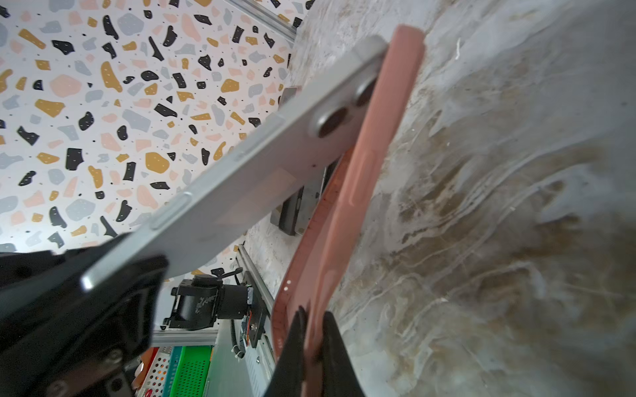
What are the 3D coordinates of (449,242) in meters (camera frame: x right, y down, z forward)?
(0.092, 0.029, 0.150)

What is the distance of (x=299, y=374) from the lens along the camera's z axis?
6.4 cm

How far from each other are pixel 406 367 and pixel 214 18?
0.93m

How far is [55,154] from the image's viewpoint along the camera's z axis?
1.934ft

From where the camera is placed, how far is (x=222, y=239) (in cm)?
11.5

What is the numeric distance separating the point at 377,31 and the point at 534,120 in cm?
23.9

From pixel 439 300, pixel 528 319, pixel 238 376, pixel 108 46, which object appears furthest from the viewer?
pixel 108 46

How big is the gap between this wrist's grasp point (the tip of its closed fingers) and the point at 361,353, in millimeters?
134

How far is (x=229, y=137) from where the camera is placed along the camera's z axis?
75.4 cm

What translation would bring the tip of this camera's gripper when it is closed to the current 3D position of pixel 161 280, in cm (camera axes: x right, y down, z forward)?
(-6.6, -1.6, 0.3)

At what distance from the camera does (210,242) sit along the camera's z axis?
11.0 centimetres

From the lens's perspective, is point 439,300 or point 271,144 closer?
point 271,144

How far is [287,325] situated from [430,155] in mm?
156

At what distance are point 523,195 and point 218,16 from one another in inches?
35.73

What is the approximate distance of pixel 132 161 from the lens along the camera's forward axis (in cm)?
65.5

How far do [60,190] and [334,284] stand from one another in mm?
861

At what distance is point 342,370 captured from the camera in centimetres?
6.3

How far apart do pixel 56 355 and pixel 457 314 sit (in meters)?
0.19

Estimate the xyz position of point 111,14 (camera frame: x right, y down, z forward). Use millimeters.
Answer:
(-557, -472, 616)

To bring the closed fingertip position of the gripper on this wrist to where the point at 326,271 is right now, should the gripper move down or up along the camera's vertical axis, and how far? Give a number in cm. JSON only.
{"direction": "up", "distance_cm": 2.7}

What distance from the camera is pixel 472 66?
0.540 feet

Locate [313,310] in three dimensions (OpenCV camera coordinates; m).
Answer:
(0.000, 0.035, 0.074)

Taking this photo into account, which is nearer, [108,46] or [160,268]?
[160,268]

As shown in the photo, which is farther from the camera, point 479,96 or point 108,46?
point 108,46

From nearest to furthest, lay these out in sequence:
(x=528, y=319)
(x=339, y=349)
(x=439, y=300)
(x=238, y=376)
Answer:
1. (x=339, y=349)
2. (x=528, y=319)
3. (x=439, y=300)
4. (x=238, y=376)

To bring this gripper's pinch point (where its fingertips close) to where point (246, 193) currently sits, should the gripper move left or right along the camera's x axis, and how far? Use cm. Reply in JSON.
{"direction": "left", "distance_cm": 2.7}

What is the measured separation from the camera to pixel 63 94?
0.59 metres
